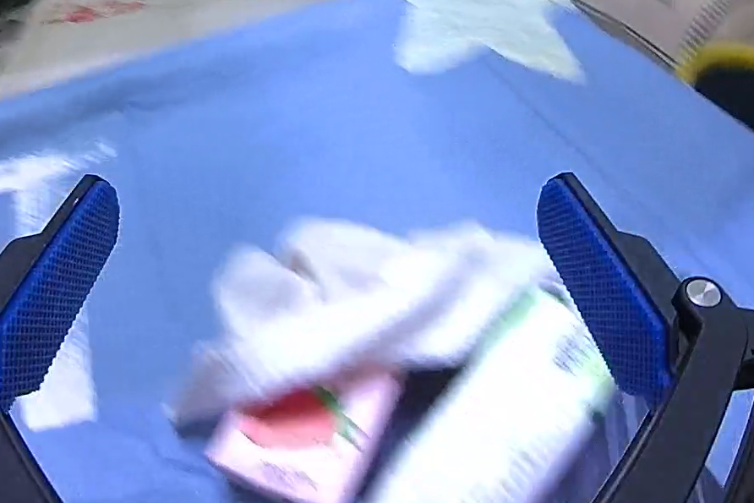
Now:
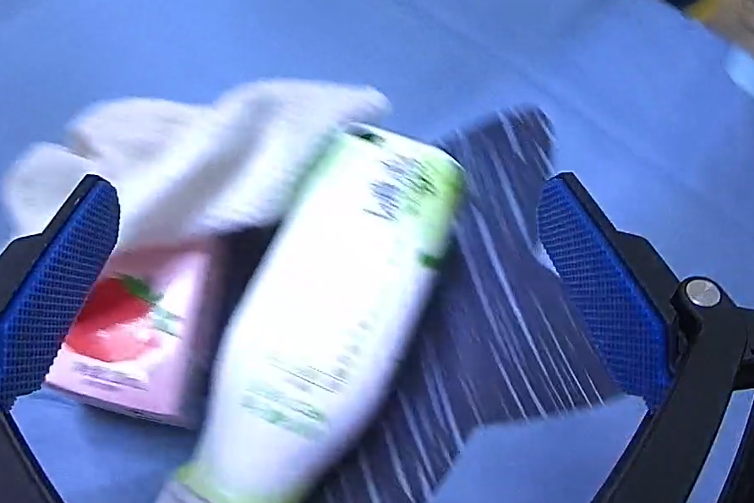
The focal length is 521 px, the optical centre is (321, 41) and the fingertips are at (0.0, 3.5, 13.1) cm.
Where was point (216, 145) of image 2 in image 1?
[431, 289]
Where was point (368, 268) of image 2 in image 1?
[542, 412]
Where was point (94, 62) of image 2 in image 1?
[292, 170]
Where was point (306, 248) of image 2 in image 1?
[489, 389]
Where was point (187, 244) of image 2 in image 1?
[380, 369]
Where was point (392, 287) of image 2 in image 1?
[559, 431]
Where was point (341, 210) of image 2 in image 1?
[526, 360]
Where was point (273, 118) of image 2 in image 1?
[479, 269]
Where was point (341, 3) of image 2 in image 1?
[535, 154]
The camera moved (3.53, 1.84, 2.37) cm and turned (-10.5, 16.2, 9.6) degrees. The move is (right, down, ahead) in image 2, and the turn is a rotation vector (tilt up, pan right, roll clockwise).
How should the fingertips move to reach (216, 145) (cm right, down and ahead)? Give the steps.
In image 1: (431, 289)
Lens distortion: too large to triangulate
Depth by eye ≈ 16.7 cm
Right of the camera = (x − centre x) × depth / focal length = (216 − 321) × 16.7 / 521 = -3.4 cm
Down from the camera = (y − centre y) × depth / focal length = (145 − 41) × 16.7 / 521 = 3.3 cm
From the fingertips = (right, down, depth) − fingertips = (-3.4, 3.3, 16.7) − (0.0, 3.5, 13.1) = (-3.4, -0.2, 3.6) cm
Between the fingers? no
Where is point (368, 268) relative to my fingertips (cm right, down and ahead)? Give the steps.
In image 1: (542, 412)
Lens distortion: too large to triangulate
Depth by eye ≈ 14.1 cm
Right of the camera ≈ 1.4 cm
Down from the camera ≈ 6.6 cm
From the fingertips = (right, down, depth) − fingertips = (1.4, 6.6, 14.1) − (0.0, 3.5, 13.1) = (1.4, 3.1, 1.0) cm
Between the fingers? no
